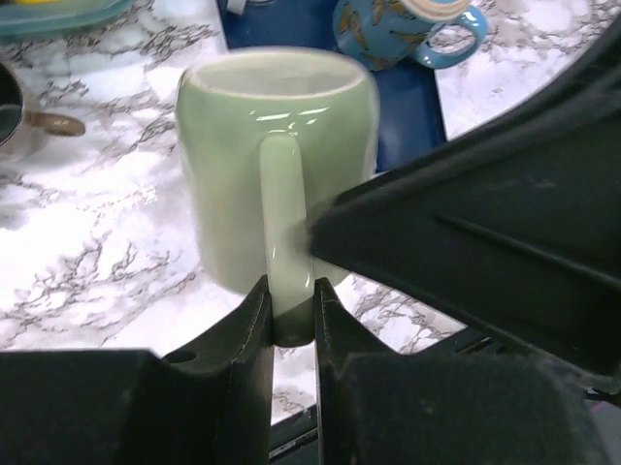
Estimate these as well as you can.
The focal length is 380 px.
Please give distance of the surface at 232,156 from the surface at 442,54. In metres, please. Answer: 0.339 m.
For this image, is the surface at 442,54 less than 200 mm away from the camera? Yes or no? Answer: No.
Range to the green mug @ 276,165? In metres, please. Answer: 0.121 m.
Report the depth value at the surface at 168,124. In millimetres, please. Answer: 336 mm.
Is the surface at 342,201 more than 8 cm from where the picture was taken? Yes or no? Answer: Yes.
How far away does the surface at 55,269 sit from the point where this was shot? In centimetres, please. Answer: 31.4 cm.
